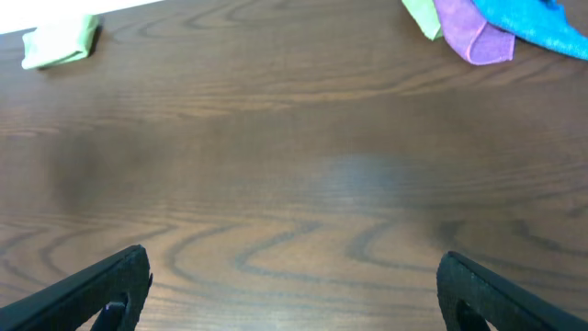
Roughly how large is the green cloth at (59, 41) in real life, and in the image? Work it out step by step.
Real size ≈ 15.5 cm
Edges: (25, 50), (94, 33)
Size in the image = √((94 - 25)² + (50 - 33)²) = 71 px
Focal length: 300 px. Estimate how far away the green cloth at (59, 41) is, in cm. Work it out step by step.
Distance = focal length × real size / size in the image = 300 × 15.5 / 71 = 65.5 cm
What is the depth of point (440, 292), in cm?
9.4
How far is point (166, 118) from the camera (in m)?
0.50
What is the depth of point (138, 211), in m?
0.43
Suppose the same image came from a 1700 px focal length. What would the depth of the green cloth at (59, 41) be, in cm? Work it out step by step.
Distance = focal length × real size / size in the image = 1700 × 15.5 / 71 = 371.1 cm
